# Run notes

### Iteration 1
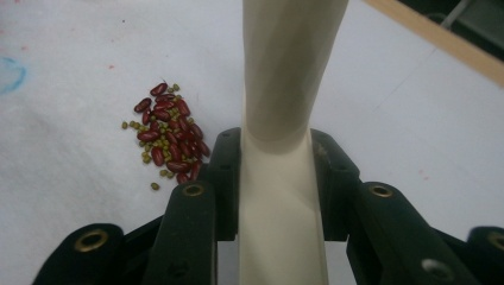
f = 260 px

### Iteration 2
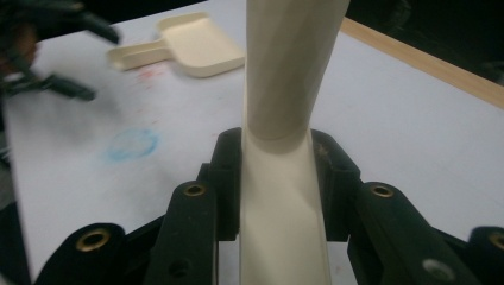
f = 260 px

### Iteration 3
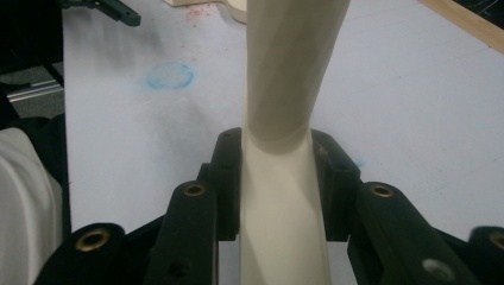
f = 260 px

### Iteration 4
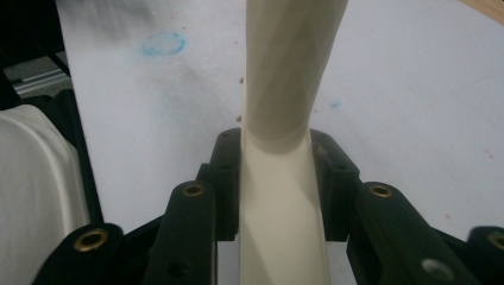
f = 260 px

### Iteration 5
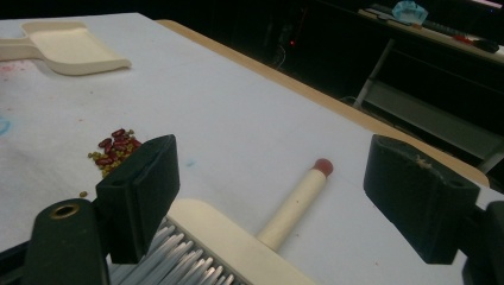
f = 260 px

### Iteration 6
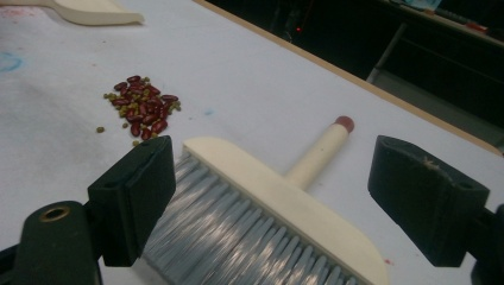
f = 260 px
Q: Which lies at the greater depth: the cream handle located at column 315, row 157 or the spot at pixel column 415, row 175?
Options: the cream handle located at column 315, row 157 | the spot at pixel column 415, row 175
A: the cream handle located at column 315, row 157
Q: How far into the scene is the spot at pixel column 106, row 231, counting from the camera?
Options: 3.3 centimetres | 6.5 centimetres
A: 6.5 centimetres
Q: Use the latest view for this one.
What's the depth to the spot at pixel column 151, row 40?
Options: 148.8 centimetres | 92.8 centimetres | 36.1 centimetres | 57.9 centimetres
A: 36.1 centimetres
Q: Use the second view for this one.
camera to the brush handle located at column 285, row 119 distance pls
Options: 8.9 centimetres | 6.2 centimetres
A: 8.9 centimetres
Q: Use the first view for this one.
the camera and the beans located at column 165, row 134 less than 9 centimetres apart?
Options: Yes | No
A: No
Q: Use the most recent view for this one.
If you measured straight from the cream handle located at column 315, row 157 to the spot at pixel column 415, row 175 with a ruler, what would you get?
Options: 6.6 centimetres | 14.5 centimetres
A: 14.5 centimetres
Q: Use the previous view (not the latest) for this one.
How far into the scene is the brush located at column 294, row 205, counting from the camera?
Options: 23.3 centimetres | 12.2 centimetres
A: 23.3 centimetres
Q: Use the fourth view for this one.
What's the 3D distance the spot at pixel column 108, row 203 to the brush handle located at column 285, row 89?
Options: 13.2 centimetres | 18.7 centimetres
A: 18.7 centimetres
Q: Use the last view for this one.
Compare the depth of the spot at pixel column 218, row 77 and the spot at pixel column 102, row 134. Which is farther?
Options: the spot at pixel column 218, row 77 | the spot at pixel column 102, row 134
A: the spot at pixel column 218, row 77
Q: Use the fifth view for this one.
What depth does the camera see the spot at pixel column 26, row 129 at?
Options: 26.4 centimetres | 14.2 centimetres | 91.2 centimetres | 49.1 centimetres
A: 26.4 centimetres
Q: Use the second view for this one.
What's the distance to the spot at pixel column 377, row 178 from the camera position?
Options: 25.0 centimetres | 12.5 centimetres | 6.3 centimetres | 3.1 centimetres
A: 25.0 centimetres
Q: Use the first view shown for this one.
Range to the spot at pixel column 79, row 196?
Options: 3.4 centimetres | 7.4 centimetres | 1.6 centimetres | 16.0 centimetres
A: 16.0 centimetres
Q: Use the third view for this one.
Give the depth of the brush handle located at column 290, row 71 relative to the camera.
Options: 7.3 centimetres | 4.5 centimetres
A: 7.3 centimetres
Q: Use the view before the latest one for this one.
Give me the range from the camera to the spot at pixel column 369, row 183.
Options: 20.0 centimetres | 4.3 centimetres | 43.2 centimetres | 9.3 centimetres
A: 9.3 centimetres
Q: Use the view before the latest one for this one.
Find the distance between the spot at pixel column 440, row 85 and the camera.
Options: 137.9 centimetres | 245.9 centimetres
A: 137.9 centimetres
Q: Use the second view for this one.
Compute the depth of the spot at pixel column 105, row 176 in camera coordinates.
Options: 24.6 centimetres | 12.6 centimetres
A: 24.6 centimetres
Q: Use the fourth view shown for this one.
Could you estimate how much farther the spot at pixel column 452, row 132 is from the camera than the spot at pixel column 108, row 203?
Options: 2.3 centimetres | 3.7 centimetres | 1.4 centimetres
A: 3.7 centimetres
